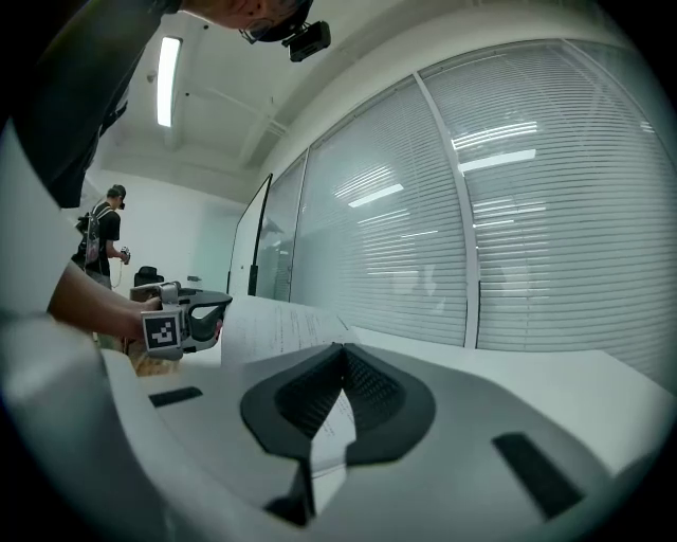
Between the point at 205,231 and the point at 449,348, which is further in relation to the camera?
the point at 205,231

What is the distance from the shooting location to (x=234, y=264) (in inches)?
52.83

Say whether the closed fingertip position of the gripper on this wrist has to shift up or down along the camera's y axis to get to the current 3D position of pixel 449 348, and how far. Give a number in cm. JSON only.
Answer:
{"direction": "down", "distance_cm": 19.6}

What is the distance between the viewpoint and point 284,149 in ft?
5.961

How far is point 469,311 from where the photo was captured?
0.390 m

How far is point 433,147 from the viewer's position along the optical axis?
0.532 metres

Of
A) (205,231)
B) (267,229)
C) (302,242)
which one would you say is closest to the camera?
(267,229)

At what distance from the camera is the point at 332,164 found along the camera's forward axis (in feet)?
3.324

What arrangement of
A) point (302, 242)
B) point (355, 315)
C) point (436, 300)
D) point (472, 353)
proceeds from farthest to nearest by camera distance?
point (302, 242), point (355, 315), point (436, 300), point (472, 353)

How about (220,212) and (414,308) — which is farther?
(220,212)

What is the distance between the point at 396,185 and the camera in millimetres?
648

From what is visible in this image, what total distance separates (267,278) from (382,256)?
4.016 ft

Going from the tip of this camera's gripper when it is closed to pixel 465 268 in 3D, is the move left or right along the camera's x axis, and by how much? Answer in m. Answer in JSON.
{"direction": "right", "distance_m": 0.399}

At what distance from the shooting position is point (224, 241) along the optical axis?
231.7cm

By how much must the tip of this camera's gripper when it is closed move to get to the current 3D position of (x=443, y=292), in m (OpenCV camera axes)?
(0.343, 0.037, 0.366)

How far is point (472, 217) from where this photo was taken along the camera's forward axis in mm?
414

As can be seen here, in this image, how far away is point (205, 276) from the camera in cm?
208.6

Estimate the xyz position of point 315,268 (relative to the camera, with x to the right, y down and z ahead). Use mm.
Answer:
(-162, 17, 967)

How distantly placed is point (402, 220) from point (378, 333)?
45.9 centimetres

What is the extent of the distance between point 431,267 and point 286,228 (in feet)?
3.912

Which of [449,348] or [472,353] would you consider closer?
[472,353]

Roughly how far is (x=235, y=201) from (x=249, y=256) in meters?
2.353

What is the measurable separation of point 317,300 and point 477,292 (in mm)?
768

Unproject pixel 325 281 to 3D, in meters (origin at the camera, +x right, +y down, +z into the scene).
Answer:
(-0.095, 0.087, 0.892)

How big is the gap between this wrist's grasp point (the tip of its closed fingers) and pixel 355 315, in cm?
63.6

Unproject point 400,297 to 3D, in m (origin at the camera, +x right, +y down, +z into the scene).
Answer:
(0.221, 0.123, 0.579)

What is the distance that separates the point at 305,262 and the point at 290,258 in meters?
0.205
